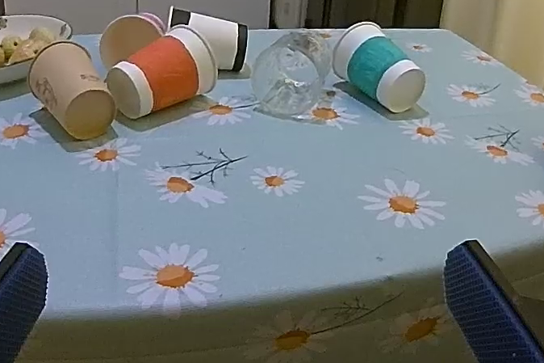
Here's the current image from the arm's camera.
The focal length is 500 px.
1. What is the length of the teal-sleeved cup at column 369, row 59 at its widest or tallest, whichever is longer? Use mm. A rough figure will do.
about 110 millimeters
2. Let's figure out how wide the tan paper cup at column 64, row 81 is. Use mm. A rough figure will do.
about 54 millimeters
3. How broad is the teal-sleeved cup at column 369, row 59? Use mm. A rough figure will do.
about 62 millimeters
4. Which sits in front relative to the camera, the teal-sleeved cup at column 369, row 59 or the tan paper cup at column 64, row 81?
the tan paper cup
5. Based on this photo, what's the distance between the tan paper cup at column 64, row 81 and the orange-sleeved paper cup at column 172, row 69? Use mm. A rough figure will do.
about 103 millimeters
